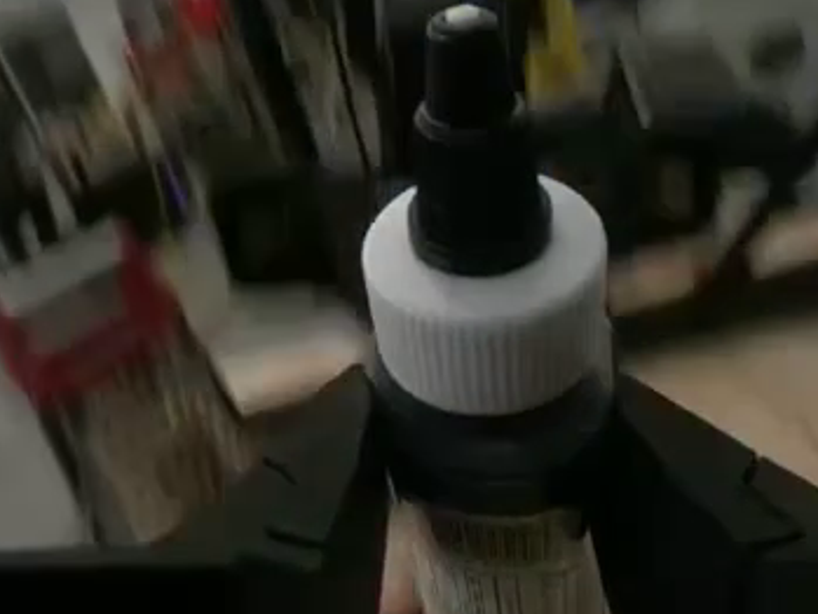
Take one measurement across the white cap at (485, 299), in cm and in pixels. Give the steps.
Actual span: about 2.5 cm
Edge pixels: (370, 310), (604, 289)
Span in pixels = sqrt((604 - 370)^2 + (310 - 289)^2) = 235 px
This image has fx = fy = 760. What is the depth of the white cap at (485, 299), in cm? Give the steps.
Distance = focal length * actual span / span in pixels = 760 * 2.5 / 235 = 8.1 cm
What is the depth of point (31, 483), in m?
2.730
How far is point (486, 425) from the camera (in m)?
0.084
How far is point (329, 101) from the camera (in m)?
1.066
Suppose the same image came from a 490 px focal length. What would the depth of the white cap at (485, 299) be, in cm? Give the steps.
Distance = focal length * actual span / span in pixels = 490 * 2.5 / 235 = 5.2 cm
